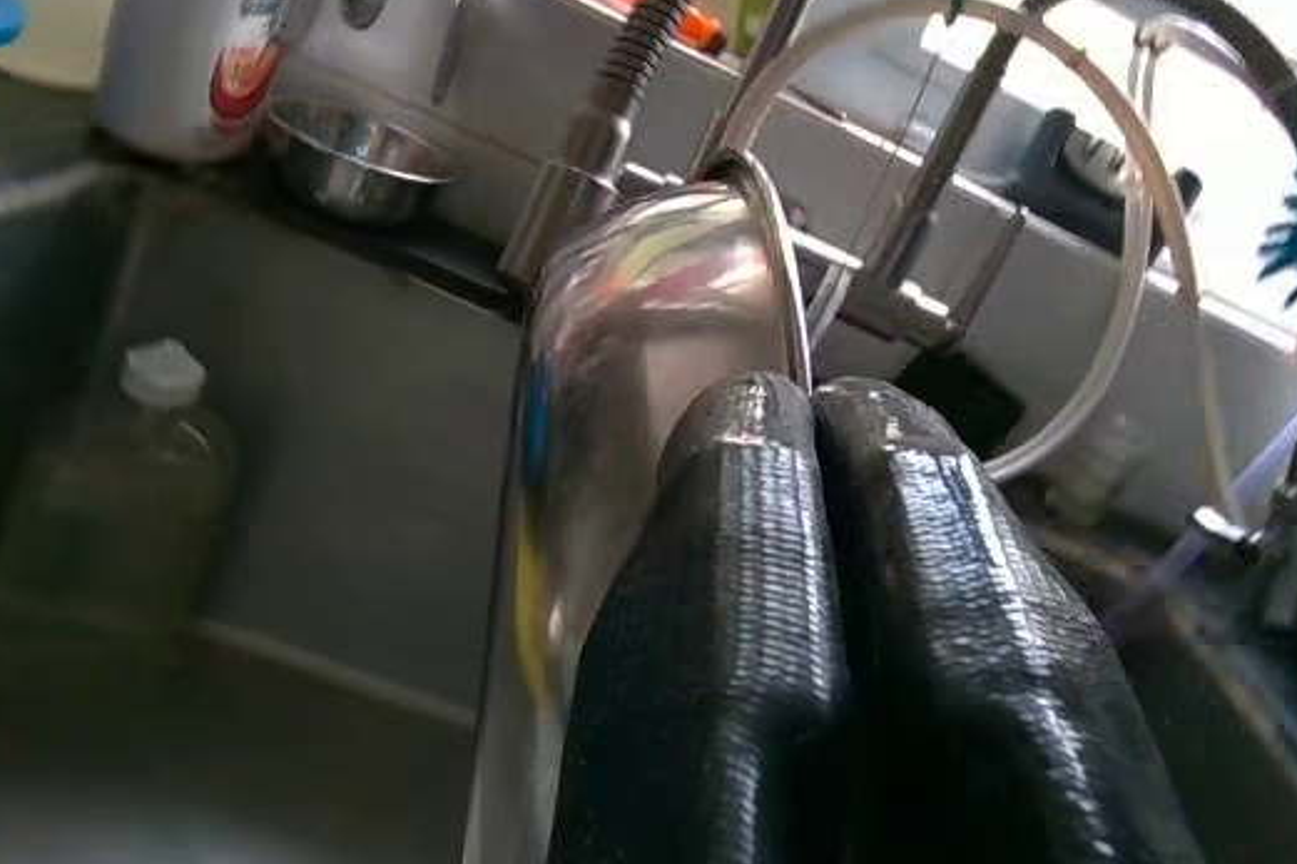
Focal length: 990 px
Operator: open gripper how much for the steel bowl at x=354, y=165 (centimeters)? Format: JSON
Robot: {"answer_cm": 8}
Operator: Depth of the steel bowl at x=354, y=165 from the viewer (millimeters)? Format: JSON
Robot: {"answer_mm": 442}
